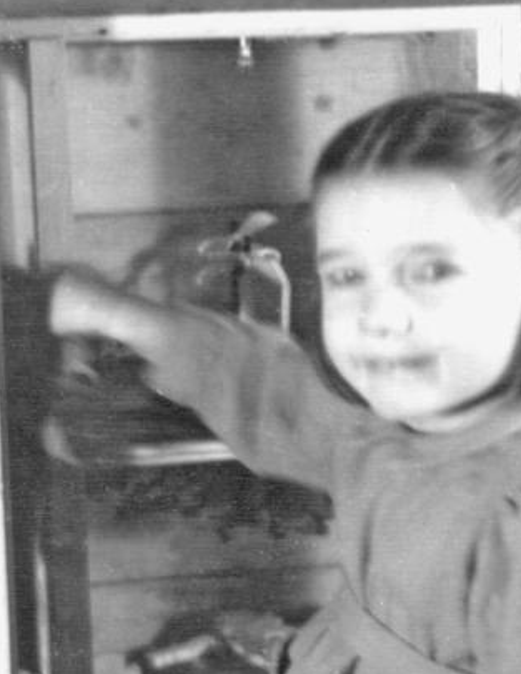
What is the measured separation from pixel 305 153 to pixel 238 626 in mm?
466

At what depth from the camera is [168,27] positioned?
154cm

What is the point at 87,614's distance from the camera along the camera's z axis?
182cm

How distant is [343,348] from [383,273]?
0.07 metres

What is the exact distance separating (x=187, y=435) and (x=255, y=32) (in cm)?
35

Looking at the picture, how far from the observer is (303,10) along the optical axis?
154 cm

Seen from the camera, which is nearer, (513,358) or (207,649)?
(513,358)

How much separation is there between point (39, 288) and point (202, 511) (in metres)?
0.30

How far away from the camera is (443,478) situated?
4.25 ft

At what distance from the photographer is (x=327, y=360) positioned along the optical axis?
1331 mm

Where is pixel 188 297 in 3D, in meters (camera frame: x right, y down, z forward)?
(-0.07, -0.04, 1.82)

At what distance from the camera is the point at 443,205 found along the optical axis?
123 centimetres

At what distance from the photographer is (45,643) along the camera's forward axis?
71.0 inches

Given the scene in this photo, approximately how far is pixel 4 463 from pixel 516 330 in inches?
18.1

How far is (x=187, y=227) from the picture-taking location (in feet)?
6.08

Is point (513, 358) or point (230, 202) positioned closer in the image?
point (513, 358)

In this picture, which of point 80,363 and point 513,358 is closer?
point 513,358

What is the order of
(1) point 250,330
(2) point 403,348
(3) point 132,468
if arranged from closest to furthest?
(2) point 403,348
(1) point 250,330
(3) point 132,468

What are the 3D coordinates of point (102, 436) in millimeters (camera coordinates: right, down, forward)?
(-138, 88, 1630)

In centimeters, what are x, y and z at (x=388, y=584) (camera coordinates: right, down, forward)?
(9, 18, 133)

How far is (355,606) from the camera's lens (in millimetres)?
1370

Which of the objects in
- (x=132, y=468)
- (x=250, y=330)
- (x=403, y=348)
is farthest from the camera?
(x=132, y=468)

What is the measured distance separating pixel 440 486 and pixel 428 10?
454mm
